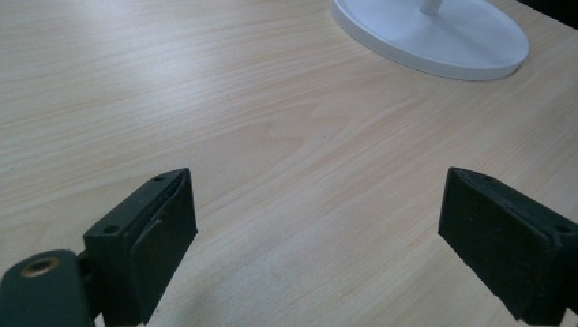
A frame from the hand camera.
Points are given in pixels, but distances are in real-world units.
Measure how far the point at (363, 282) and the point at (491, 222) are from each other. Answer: In the real scene, the point at (363, 282) and the point at (491, 222) are separated by 74 mm, point to point.
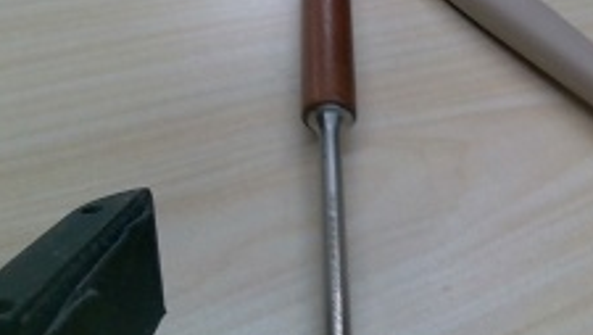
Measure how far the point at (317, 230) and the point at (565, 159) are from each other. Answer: In the real scene, the point at (317, 230) and the point at (565, 159) are separated by 90 mm, point to point.
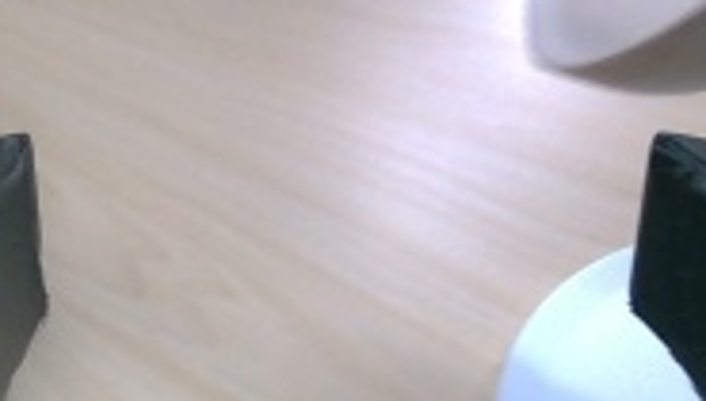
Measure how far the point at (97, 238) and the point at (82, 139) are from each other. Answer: In the real scene, the point at (97, 238) and the point at (82, 139) are separated by 86 mm, point to point.
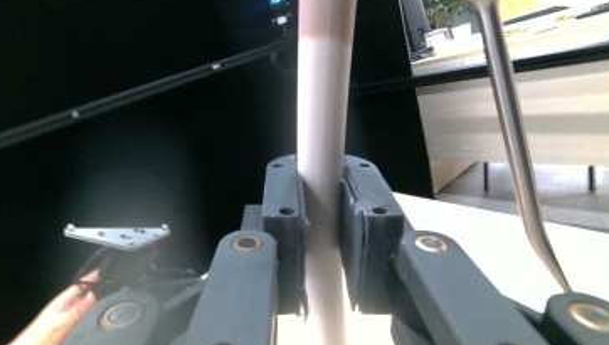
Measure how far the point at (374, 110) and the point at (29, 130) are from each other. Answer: In the real scene, the point at (374, 110) and the point at (29, 130) are separated by 1232 mm, point to point.
